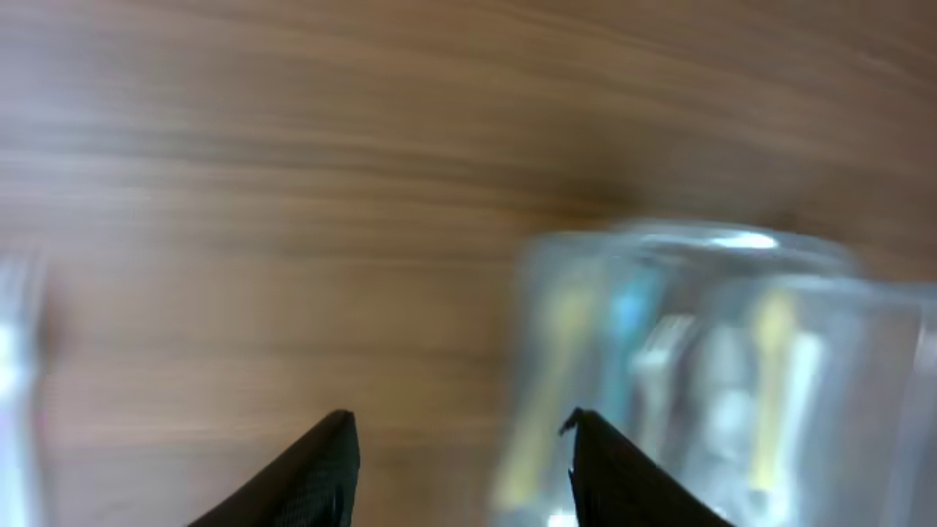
### gripper to the containers at 703,382: go left or go right?
Right

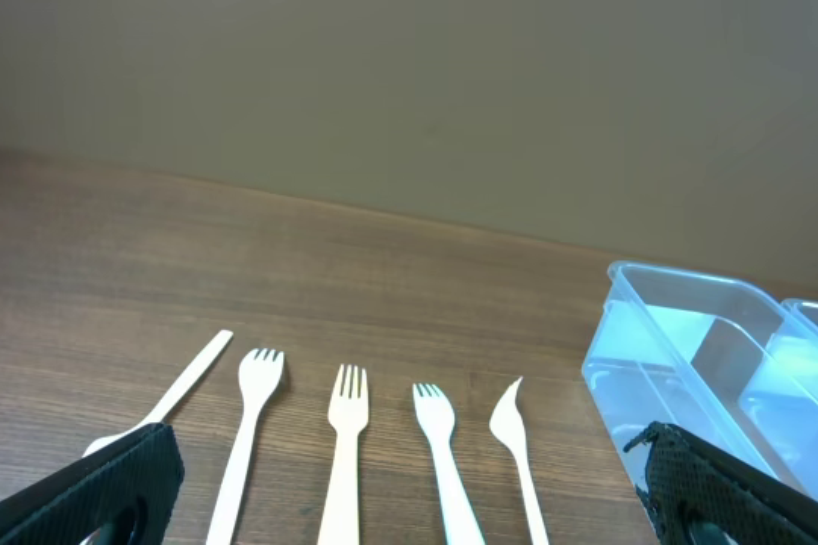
### gripper to the forks at 347,456: go left or go right?
Left

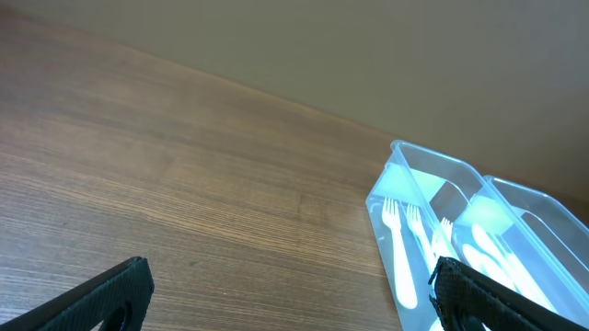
### gripper to the fork container at 391,179: go left or go right?
Right

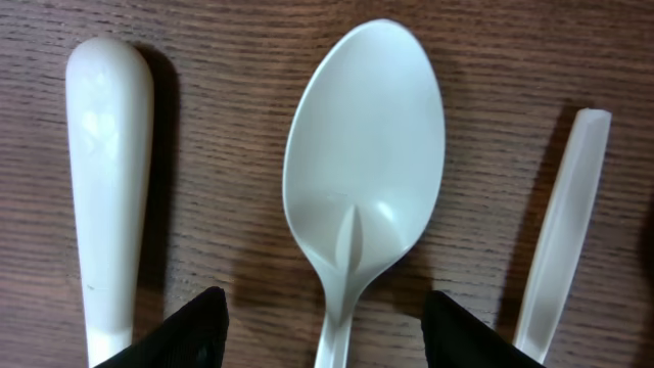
### gripper to the narrow flat handle at 562,245: go left or go right?
Right

